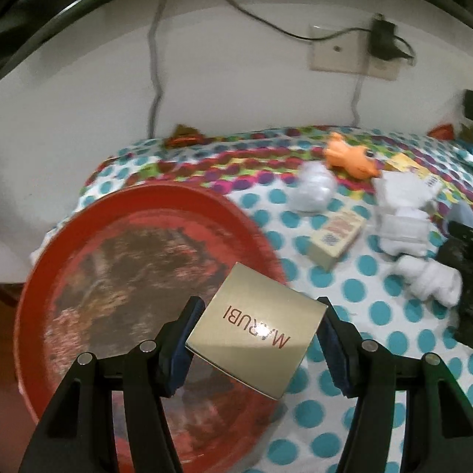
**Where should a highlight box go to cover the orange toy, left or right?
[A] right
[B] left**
A

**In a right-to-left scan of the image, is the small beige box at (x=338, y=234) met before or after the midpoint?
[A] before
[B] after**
A

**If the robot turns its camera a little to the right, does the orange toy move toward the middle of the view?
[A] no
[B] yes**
B

